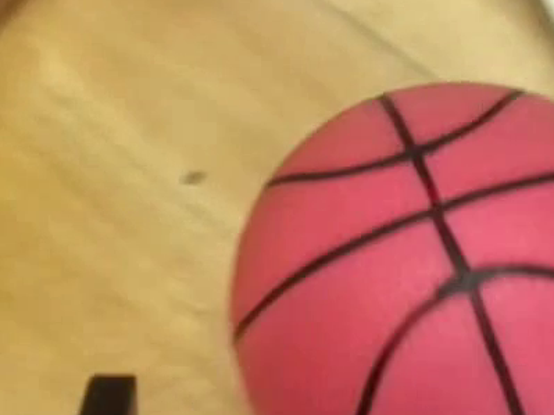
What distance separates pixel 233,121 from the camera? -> 35.5 cm
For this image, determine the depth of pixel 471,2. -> 34.8 cm
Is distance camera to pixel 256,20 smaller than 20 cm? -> No
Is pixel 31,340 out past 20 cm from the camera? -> Yes
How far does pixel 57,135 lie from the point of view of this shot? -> 36.8 cm
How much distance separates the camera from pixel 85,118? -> 36.7 cm
